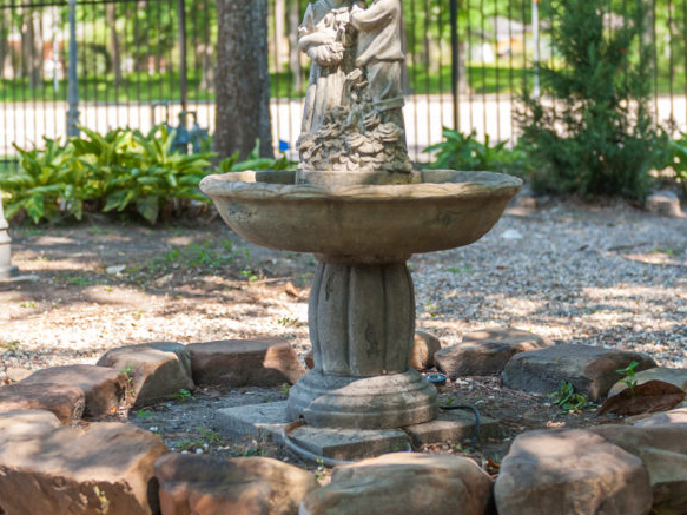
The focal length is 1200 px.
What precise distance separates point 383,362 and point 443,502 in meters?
1.17

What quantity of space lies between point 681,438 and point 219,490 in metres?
1.53

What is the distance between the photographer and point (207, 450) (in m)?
4.61

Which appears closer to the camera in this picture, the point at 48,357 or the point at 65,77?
the point at 48,357

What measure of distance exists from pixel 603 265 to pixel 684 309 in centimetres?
152

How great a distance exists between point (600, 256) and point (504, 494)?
5898mm

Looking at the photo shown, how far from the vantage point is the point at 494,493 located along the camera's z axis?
367 centimetres

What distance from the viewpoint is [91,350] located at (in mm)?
6406

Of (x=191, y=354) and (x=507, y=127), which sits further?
(x=507, y=127)

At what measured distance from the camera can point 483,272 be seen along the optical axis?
868 centimetres

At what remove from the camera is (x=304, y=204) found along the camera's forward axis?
163 inches

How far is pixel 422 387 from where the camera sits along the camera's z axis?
4.78 meters

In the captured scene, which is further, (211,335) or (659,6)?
(659,6)

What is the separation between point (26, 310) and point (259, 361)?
7.52 ft

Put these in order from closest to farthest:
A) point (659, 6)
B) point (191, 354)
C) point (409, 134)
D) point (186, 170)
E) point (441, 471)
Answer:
point (441, 471), point (191, 354), point (186, 170), point (409, 134), point (659, 6)

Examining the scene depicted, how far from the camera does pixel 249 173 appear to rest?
520cm

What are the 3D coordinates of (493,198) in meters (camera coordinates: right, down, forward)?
(0.53, -0.21, 4.32)

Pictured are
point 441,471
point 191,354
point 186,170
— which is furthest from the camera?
point 186,170

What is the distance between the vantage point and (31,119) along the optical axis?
24.8 meters

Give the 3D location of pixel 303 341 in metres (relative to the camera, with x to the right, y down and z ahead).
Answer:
(-0.22, 0.46, 6.61)

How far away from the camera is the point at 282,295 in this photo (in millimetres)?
7828

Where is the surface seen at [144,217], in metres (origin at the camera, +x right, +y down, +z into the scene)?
(-1.73, -0.35, 10.37)

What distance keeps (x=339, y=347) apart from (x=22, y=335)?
2.71 meters
